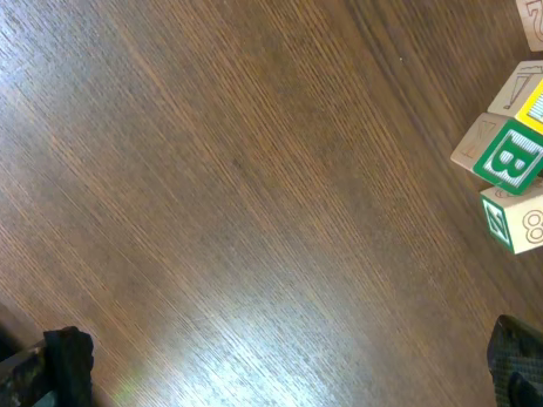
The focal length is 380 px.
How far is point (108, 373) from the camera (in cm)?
29.3
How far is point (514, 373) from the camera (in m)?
0.08
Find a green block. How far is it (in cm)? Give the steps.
Position in the image: (518, 153)
Edges: (495, 184), (534, 132)
Size in pixels = sqrt((534 - 495)^2 + (184 - 132)^2) = 65 px
Real size: about 3.0 cm
Distance = focal length * real size / size in pixels = 380 * 3.0 / 65 = 17.5 cm
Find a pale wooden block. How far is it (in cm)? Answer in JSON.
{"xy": [529, 222], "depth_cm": 19.8}
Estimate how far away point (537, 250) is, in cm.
23.6
